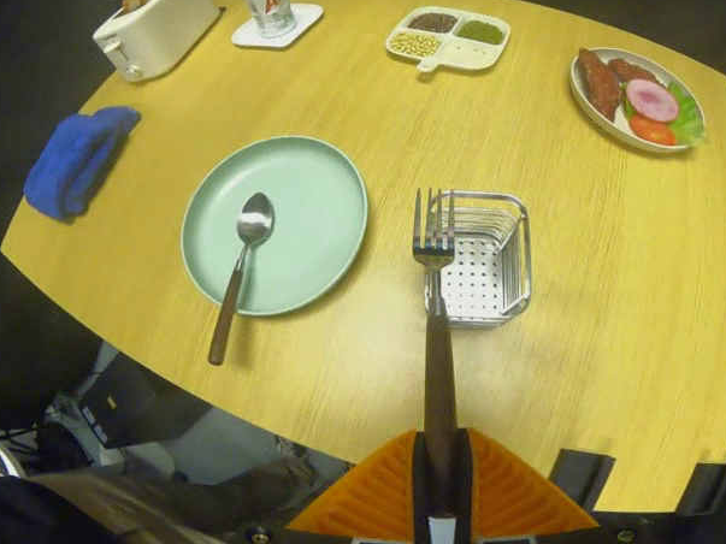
From pixel (553, 184), how far is the white coaster at (304, 18) (m)? Digits only.
0.501
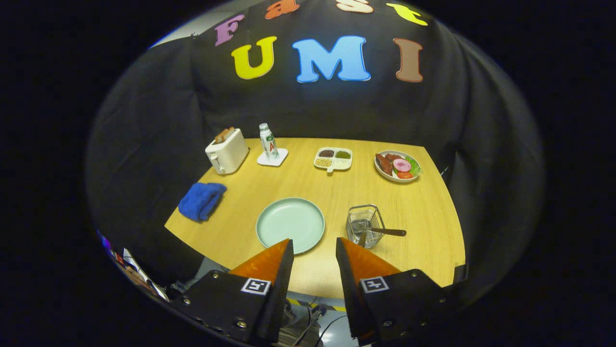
From the crumpled blue cloth at (202, 200), how far is pixel (287, 137) (m)? Digits only.
0.621
